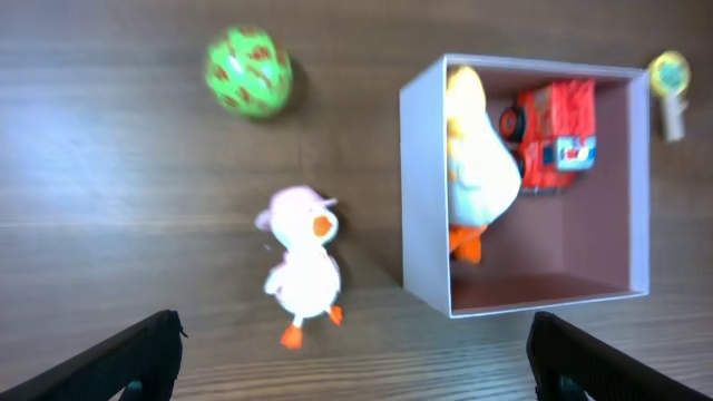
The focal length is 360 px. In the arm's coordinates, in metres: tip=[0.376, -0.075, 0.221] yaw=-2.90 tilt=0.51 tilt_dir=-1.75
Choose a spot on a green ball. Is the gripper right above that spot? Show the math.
Green ball: at (247, 76)
Where the gripper would land: (300, 246)
Gap right in the image ≈ -0.039 m
Gap up in the image ≈ 0.124 m
Image right, in the arm's axes = (cos(yaw), sin(yaw)) = (cos(-2.90), sin(-2.90)) = (-0.971, -0.239)
Image up, in the arm's axes = (-sin(yaw), cos(yaw)) = (0.239, -0.971)
Move = gap right × image right + gap up × image up = -0.039 × (-0.971, -0.239) + 0.124 × (0.239, -0.971) = (0.068, -0.111) m
Target = tip + move = (0.376, -0.075) + (0.068, -0.111) = (0.444, -0.186) m
Length of the move = √(0.068² + (-0.111)²) = 0.130 m
Lined up (within 0.02 m)? 0.130 ≥ 0.02, so no
